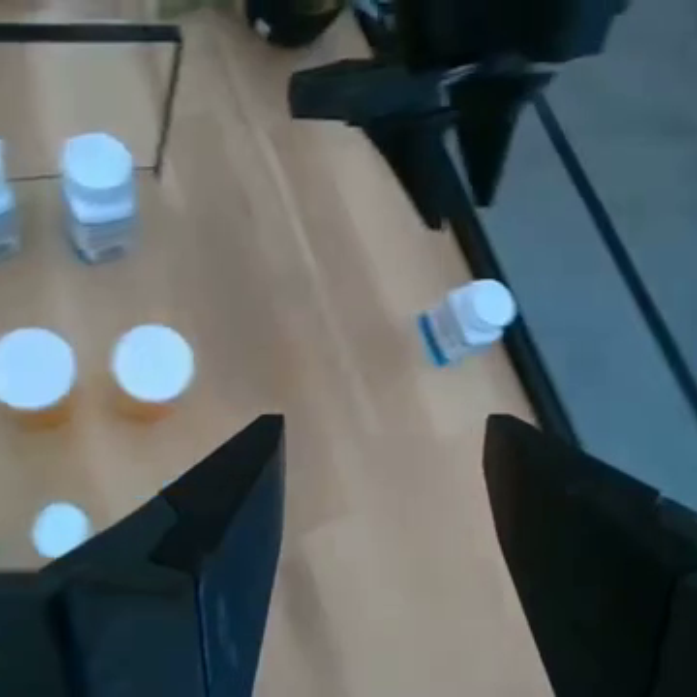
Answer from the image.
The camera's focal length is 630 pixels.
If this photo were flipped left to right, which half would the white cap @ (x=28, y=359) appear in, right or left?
Right
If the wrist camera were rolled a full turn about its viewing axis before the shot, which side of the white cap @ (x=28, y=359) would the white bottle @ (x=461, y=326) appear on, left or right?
Right
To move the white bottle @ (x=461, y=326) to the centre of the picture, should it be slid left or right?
Left
